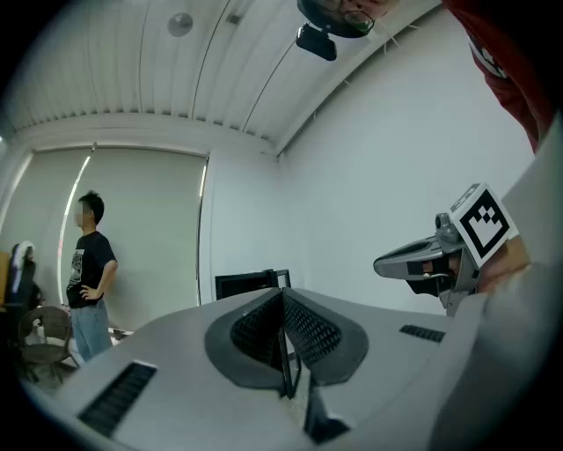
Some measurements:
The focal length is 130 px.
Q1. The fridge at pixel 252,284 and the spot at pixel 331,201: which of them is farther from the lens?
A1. the spot at pixel 331,201

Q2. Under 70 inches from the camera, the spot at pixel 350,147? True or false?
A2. true

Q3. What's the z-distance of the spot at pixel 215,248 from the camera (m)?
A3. approximately 1.221 meters

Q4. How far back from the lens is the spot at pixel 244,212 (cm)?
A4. approximately 153.6 centimeters

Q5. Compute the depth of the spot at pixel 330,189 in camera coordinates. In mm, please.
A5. approximately 1363 millimeters

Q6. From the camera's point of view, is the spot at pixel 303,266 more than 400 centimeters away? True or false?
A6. false

